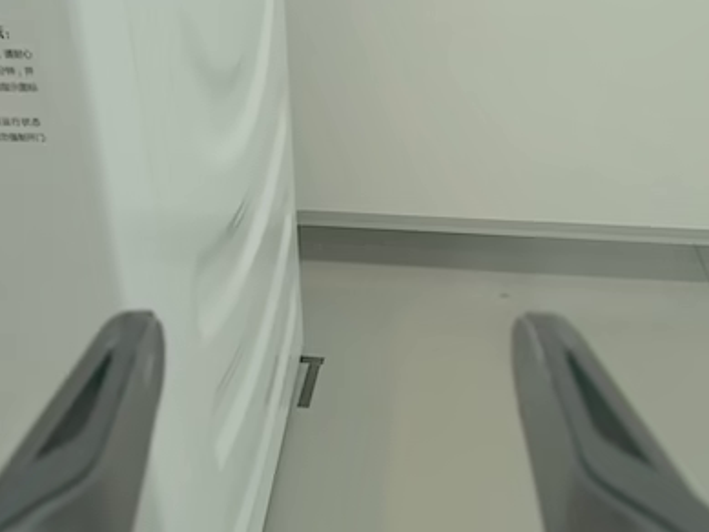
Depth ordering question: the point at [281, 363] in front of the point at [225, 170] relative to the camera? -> No.
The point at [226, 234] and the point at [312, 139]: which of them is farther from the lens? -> The point at [312, 139].
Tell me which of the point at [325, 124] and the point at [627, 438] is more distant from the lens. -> The point at [325, 124].
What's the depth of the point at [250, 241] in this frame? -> 62.9 centimetres.
